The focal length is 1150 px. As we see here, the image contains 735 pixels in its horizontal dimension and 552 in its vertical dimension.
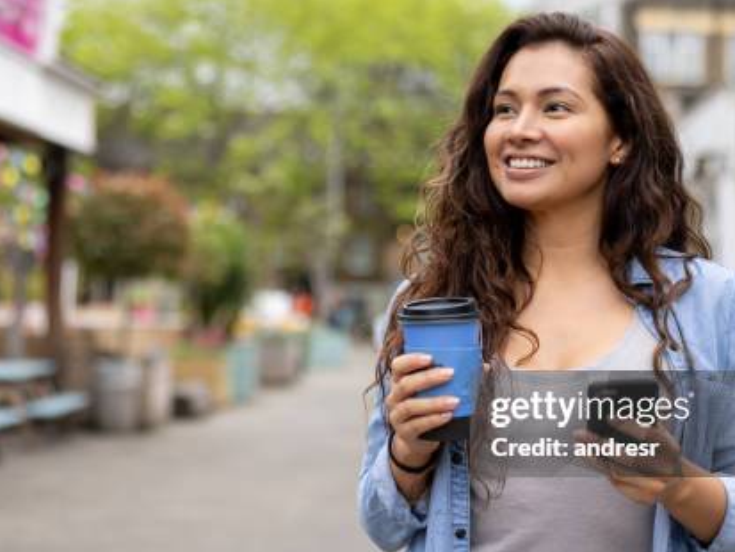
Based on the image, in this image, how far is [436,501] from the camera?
5.85ft

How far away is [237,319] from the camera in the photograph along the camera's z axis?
60.7 feet

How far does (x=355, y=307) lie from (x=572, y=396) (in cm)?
5071

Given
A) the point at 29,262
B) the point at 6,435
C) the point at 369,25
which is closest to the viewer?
the point at 6,435

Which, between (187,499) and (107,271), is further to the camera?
(107,271)

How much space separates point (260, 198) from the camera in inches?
1309

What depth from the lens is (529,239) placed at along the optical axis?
195cm

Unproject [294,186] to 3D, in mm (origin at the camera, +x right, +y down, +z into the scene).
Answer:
(-2452, -3020, 38817)

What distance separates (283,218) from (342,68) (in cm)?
915

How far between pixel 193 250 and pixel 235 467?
5.19 m

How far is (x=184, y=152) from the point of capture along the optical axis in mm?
39383

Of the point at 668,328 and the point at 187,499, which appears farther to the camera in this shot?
the point at 187,499

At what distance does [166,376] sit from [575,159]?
42.1ft

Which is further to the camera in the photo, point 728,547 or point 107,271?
point 107,271

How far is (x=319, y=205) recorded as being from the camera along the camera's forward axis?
1213 inches

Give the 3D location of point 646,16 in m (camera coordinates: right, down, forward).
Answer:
(3.78, -3.50, 15.64)

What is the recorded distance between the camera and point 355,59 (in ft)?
125

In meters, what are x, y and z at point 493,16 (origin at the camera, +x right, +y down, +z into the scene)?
(4.32, -8.86, 39.58)

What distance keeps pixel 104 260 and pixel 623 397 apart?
13.1m

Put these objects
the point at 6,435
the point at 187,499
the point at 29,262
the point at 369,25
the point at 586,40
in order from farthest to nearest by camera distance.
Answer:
the point at 369,25 > the point at 29,262 > the point at 6,435 > the point at 187,499 > the point at 586,40

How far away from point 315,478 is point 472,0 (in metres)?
31.5

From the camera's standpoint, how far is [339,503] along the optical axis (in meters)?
8.94

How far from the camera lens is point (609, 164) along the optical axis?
6.25 feet
